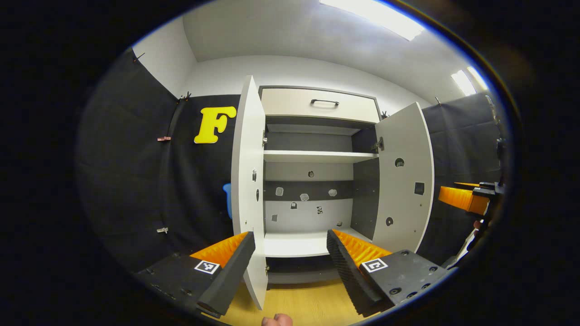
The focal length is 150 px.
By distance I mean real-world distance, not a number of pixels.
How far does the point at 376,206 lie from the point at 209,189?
3.111ft

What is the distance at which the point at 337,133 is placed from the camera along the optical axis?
77.5 cm

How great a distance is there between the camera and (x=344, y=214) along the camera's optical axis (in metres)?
0.785

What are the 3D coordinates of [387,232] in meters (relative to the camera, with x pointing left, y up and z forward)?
(-0.375, -0.292, 0.402)

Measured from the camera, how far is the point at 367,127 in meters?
0.592

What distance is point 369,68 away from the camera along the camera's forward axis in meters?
1.414

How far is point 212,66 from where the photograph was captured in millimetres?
1091

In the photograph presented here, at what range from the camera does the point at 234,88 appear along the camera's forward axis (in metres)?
1.081

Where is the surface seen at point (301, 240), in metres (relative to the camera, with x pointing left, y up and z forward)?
(-0.063, -0.420, 0.625)

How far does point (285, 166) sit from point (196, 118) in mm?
765

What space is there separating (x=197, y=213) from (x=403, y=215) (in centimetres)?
110.4

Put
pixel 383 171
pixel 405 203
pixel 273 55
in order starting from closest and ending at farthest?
pixel 405 203 < pixel 383 171 < pixel 273 55

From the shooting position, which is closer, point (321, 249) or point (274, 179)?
point (321, 249)

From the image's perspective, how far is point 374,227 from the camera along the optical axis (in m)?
0.518

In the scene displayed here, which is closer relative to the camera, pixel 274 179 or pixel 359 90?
pixel 274 179

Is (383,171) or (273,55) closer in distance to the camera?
(383,171)

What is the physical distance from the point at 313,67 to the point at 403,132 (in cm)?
156.2

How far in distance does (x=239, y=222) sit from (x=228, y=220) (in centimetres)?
73.3

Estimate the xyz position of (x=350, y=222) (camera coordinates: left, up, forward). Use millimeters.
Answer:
(-385, -398, 778)

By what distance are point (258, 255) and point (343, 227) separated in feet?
2.033

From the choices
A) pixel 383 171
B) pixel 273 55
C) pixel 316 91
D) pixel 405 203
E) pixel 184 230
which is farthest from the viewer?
pixel 273 55

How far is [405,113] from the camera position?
0.336 metres

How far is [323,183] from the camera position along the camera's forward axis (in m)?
0.799
